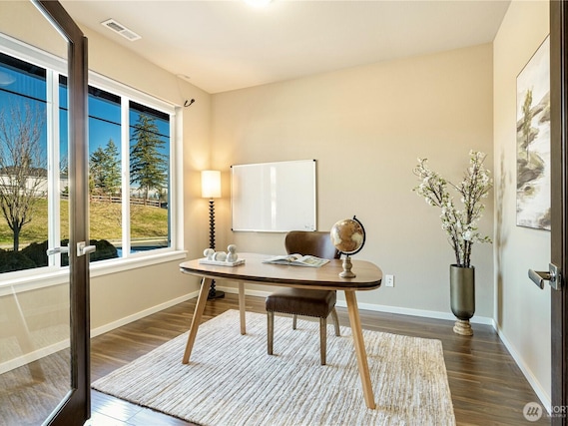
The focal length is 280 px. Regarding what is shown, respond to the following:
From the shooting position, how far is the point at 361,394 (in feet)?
5.65

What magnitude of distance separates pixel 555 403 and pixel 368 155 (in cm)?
268

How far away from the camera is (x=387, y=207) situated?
3140 mm

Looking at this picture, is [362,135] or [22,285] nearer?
[22,285]

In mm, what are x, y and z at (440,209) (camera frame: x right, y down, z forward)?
(1657, -42, 2932)

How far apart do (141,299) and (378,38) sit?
11.9 ft

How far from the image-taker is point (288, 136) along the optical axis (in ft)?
12.0

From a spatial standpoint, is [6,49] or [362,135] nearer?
[6,49]

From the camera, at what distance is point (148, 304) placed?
3.22 m

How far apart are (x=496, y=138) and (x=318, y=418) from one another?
281 centimetres

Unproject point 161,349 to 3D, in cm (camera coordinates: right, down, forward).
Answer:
(-100, 112, 238)

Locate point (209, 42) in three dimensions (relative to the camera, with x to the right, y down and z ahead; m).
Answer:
(-0.73, -1.68, 2.84)

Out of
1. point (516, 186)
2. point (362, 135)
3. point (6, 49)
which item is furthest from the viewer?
point (362, 135)

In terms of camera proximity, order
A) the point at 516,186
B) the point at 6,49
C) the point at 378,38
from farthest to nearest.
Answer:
1. the point at 378,38
2. the point at 516,186
3. the point at 6,49

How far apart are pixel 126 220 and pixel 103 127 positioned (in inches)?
38.8

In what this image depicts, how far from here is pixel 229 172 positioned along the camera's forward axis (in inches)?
160

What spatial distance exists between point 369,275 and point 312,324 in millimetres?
1403

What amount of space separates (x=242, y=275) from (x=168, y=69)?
9.53 feet

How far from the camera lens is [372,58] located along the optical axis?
3092 millimetres

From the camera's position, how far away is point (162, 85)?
3.43 meters

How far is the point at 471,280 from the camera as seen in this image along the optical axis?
97.4 inches

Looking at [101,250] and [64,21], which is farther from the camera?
[101,250]

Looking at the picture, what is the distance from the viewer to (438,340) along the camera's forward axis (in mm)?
2421
